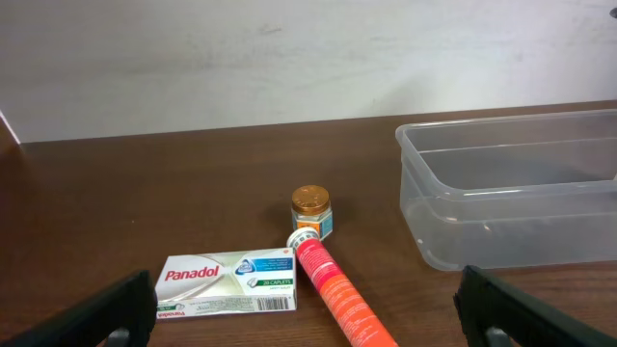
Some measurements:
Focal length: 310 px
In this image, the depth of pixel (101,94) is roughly 0.586 m.
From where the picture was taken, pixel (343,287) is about 0.253 m away.
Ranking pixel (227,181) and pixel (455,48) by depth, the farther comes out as pixel (455,48).
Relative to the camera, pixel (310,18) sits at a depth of 0.531 m.
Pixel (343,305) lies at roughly 0.242 m from the camera.
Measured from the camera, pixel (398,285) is 0.286 m away.
